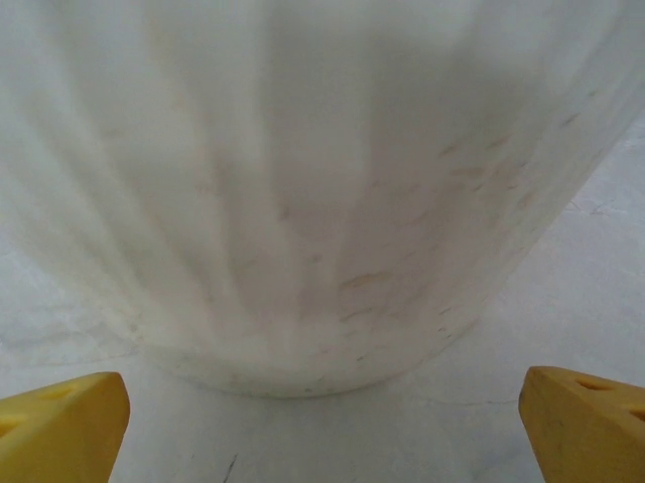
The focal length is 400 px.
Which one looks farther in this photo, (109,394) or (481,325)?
(481,325)

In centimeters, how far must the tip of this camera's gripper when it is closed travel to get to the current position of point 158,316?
4.5

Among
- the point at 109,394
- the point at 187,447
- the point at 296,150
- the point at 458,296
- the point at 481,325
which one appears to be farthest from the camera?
the point at 481,325

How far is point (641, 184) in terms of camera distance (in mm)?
219

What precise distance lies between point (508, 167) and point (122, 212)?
0.212 ft

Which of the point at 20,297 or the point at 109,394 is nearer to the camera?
the point at 109,394

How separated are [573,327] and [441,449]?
79 millimetres

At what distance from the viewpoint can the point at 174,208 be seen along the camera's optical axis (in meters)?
0.063

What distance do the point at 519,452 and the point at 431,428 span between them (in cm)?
3.0

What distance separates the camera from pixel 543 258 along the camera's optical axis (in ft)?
0.615

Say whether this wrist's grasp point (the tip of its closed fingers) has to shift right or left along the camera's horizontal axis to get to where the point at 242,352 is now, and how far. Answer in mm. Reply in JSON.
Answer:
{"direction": "left", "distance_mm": 23}

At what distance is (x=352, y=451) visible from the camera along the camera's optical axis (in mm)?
136

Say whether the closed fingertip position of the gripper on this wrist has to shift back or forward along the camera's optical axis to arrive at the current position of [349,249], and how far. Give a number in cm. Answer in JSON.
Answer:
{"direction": "back", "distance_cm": 1.9}

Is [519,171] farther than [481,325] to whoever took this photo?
No

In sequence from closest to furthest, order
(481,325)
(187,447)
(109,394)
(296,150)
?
(296,150), (109,394), (187,447), (481,325)

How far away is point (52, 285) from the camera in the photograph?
181 millimetres

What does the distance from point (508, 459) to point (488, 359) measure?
0.117 feet

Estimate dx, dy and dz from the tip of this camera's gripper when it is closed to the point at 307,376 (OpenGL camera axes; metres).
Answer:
(-0.005, -0.008, -0.033)

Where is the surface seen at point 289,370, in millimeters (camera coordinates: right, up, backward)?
(-9, -39, -121)

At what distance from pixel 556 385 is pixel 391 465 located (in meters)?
0.074

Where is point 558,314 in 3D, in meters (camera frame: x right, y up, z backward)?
(0.103, -0.031, -0.169)

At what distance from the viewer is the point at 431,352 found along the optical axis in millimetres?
151

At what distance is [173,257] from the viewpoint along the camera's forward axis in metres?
0.075

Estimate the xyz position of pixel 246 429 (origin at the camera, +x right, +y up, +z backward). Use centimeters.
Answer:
(-2.6, -6.7, -14.1)

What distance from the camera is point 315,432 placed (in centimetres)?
14.0

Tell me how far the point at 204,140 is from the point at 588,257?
19.9cm

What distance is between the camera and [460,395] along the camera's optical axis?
0.485 feet
